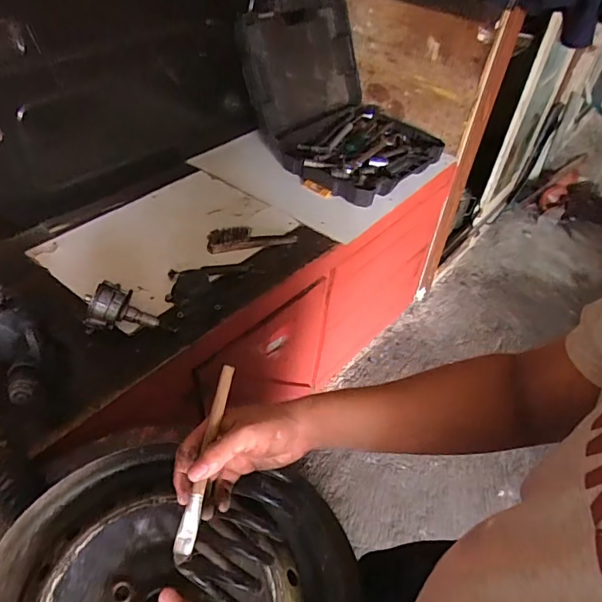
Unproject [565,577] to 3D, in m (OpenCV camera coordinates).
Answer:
(0.136, 0.143, 0.229)

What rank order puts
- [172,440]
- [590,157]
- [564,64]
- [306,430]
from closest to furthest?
[306,430]
[172,440]
[564,64]
[590,157]

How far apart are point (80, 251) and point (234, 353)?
0.407 m

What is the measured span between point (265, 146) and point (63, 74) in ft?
1.804

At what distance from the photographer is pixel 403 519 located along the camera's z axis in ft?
4.349

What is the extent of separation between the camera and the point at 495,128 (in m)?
1.822

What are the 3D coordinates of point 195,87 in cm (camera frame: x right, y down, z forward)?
(-29.3, -58.7, 133.6)

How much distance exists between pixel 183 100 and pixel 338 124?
45.2 centimetres

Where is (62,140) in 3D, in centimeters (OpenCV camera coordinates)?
(-56.0, -37.2, 111.9)

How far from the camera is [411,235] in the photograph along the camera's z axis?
1.528m

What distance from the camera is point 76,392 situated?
910 millimetres

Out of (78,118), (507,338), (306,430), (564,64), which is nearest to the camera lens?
(306,430)

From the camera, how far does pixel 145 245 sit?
1086mm

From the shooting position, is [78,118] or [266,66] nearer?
[78,118]

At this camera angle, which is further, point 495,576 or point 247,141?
point 247,141

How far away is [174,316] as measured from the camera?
90.8cm

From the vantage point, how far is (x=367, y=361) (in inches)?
66.69

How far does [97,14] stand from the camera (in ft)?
3.254

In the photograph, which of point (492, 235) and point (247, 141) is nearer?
point (247, 141)

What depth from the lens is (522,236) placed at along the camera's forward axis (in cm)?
227.8

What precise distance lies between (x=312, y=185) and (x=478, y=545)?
1083mm

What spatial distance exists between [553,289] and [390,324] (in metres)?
0.813

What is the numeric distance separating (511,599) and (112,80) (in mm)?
1229
